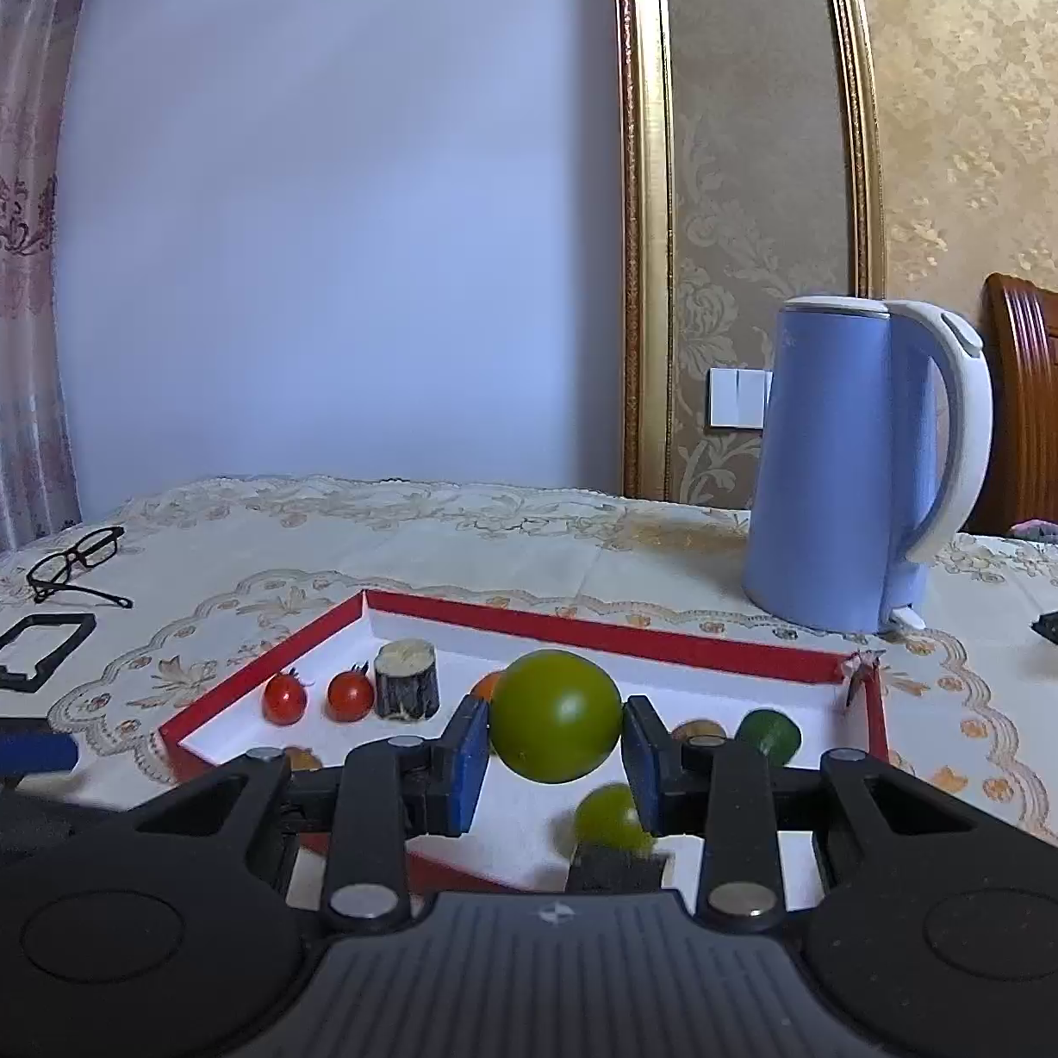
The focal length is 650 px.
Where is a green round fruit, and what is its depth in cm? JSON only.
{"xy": [554, 707], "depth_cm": 13.3}
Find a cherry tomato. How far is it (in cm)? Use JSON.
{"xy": [286, 700], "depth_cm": 32.3}
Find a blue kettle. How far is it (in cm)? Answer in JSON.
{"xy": [851, 506], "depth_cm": 40.2}
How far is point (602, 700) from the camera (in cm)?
13.7
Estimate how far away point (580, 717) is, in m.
0.133
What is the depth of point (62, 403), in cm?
111.3
